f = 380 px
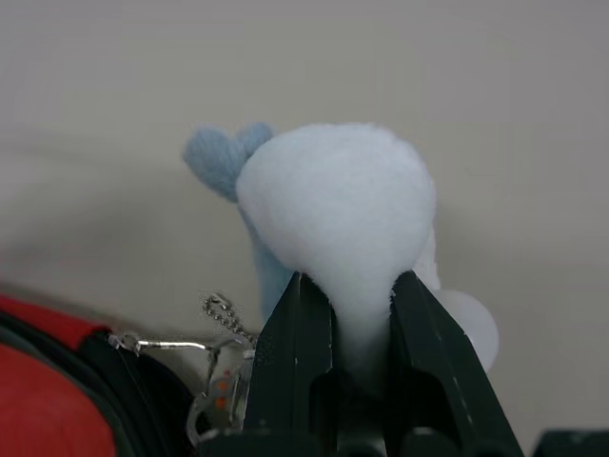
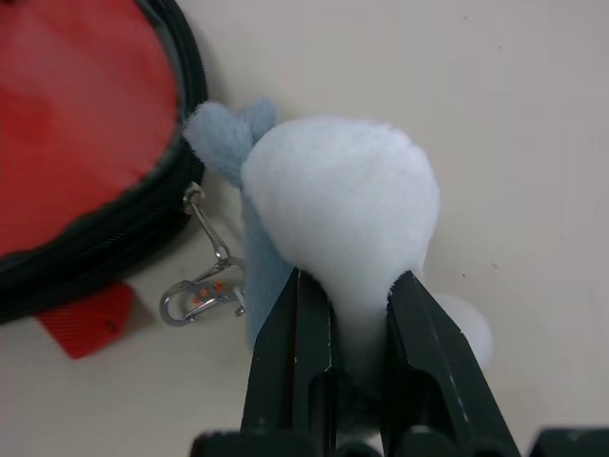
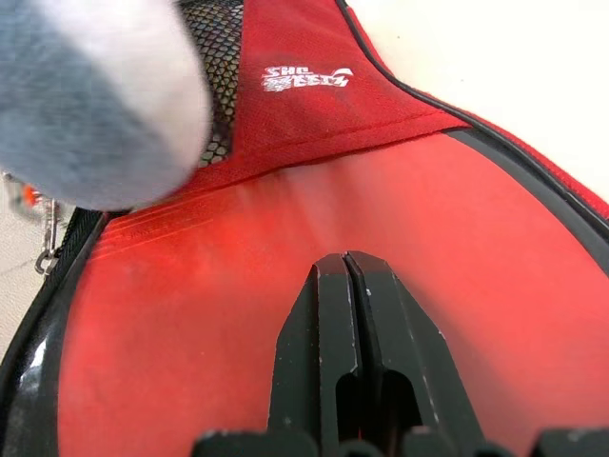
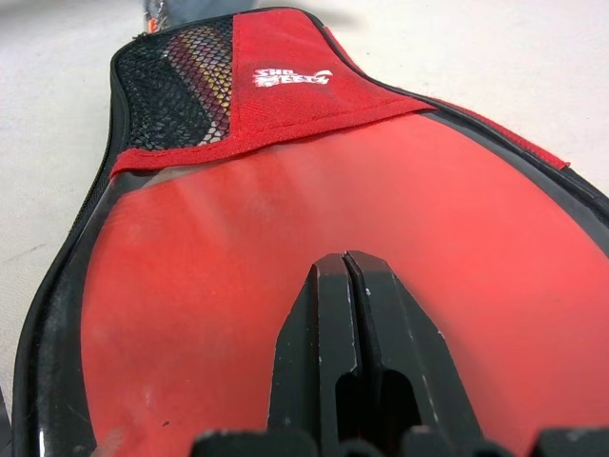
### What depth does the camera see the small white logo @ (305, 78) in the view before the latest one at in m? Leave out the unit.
0.136

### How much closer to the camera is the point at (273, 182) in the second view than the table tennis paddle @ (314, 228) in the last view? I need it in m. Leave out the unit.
0.037

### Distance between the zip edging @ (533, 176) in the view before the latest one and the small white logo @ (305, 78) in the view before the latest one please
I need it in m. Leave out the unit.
0.082

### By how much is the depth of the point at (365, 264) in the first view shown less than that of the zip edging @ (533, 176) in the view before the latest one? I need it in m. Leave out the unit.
0.048

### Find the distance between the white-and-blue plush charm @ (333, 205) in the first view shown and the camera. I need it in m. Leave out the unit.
0.071

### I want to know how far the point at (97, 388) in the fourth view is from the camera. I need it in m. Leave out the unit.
0.090

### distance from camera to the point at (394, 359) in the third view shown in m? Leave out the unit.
0.060

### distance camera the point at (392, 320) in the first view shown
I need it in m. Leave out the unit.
0.064

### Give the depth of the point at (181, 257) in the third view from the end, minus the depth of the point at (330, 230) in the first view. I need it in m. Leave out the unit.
0.079

